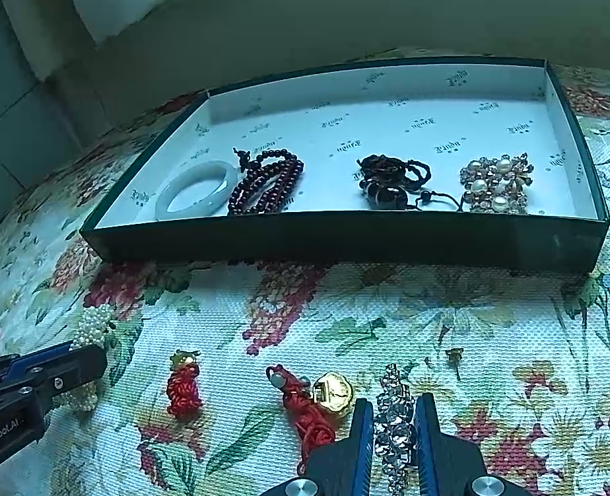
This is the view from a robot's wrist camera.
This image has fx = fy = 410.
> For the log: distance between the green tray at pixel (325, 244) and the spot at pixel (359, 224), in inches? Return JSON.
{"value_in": 1.0}
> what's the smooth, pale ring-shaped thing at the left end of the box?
it looks like a bangle bracelet.
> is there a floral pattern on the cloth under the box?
yes, the cloth is covered in printed flowers and leaves.
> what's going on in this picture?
a robot gripper is at a sparkly piece of jewelry on a flowery cloth, with more jewelry lying around and in a shallow box behind it.
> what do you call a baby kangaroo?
a baby kangaroo is called a joey.
